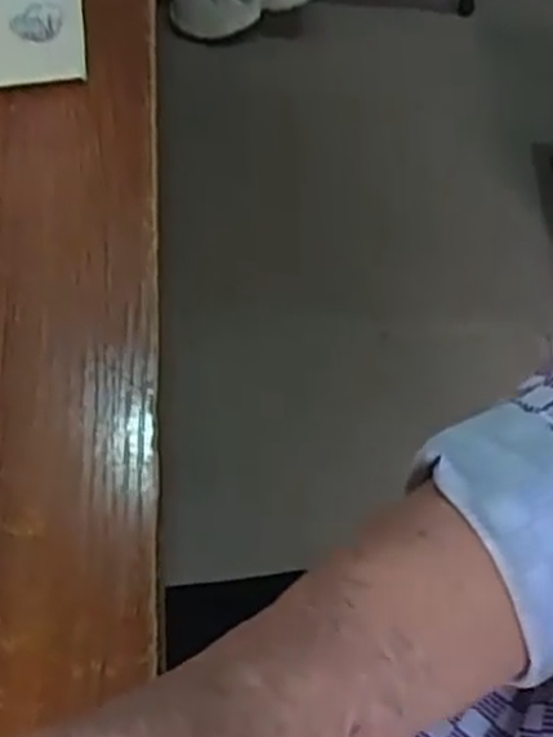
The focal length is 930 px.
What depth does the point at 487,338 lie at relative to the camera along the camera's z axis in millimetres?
1203

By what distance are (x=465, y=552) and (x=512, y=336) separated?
3.273ft

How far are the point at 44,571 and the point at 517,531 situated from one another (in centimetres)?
14.4

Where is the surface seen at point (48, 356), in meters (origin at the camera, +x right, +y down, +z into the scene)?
(-0.084, -0.004, 0.343)

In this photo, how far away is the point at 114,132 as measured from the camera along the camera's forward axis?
16.64 inches

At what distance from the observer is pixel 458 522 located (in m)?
0.240

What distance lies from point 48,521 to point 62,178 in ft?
0.550

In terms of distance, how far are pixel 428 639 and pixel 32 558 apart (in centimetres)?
13.0

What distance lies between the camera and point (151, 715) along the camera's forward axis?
0.186 metres

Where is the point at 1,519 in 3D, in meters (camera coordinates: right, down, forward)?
(-0.090, 0.049, 0.297)

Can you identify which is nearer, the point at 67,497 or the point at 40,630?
the point at 40,630

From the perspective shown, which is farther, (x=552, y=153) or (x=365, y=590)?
(x=552, y=153)

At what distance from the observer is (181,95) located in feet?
4.988

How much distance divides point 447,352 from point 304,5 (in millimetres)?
652

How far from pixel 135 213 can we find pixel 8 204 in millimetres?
52

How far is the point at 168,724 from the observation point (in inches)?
7.21

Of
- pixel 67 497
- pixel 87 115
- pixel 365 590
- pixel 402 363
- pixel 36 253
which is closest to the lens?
pixel 365 590

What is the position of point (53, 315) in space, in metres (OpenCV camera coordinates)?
(-0.085, -0.020, 0.355)

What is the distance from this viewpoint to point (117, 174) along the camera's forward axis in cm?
40.8

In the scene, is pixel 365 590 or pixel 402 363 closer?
pixel 365 590

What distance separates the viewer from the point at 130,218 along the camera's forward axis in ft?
1.288

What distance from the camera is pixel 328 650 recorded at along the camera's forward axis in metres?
0.205

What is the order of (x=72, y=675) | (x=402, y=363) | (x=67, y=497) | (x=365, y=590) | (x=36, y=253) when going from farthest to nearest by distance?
1. (x=402, y=363)
2. (x=36, y=253)
3. (x=67, y=497)
4. (x=72, y=675)
5. (x=365, y=590)
